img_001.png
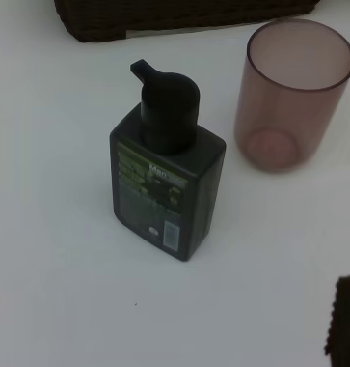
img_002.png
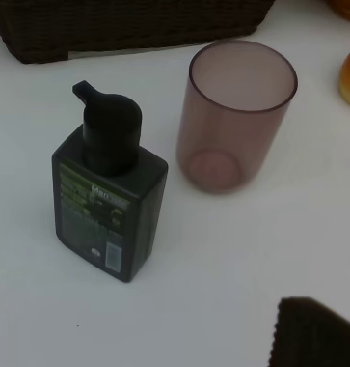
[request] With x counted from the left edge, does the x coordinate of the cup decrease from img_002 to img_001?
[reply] No.
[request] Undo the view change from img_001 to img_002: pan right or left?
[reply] Left.
